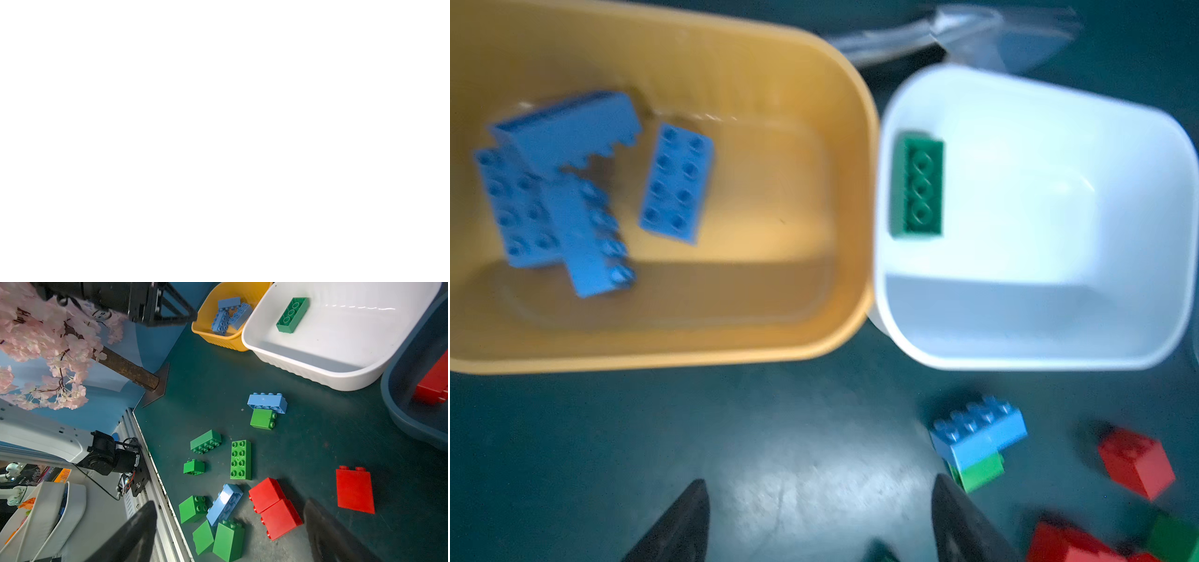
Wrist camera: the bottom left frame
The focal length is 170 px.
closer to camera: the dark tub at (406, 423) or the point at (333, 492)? the dark tub at (406, 423)
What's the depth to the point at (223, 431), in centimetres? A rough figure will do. 37 cm
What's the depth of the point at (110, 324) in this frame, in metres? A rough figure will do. 0.53 m
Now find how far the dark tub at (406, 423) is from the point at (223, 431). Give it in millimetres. 277 mm
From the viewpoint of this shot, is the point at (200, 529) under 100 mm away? nope
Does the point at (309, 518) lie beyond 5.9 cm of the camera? yep
